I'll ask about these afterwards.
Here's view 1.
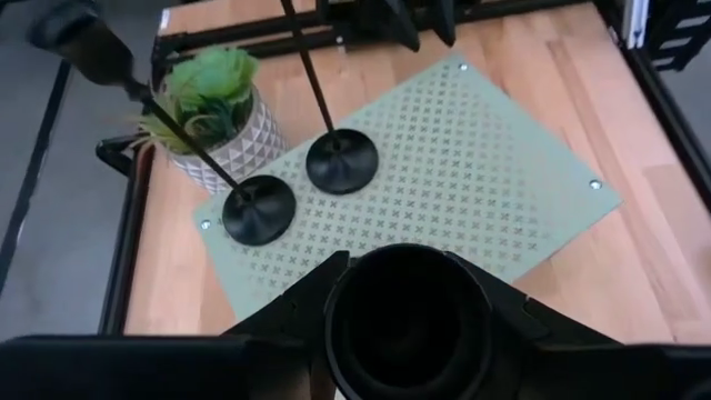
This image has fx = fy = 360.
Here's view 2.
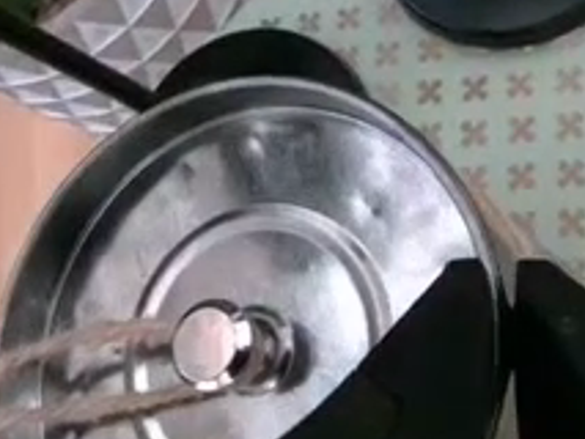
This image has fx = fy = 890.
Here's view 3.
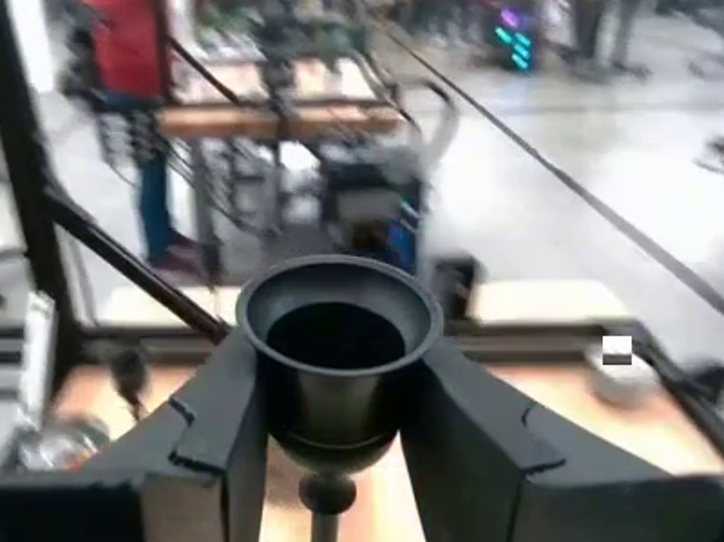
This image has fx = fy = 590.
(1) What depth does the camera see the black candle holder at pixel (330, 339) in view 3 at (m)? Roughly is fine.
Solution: 0.11 m
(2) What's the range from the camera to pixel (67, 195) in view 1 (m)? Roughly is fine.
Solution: 1.59 m
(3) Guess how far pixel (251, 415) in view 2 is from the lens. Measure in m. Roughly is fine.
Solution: 0.13 m
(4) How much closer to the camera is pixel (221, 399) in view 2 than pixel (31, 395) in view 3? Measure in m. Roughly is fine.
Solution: 0.49 m
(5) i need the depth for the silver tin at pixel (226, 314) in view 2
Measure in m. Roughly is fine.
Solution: 0.13 m
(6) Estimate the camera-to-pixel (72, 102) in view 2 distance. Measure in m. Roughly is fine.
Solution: 0.33 m
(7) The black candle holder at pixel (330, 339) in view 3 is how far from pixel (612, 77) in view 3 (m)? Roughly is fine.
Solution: 6.39 m
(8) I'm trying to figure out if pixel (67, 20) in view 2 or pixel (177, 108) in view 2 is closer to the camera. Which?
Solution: pixel (177, 108) in view 2
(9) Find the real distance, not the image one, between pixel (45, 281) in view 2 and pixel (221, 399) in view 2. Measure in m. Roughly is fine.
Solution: 0.03 m
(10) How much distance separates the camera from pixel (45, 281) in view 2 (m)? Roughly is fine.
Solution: 0.15 m
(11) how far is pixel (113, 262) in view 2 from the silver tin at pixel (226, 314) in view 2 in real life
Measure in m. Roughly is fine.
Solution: 0.03 m
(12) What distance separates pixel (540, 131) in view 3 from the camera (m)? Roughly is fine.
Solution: 4.55 m
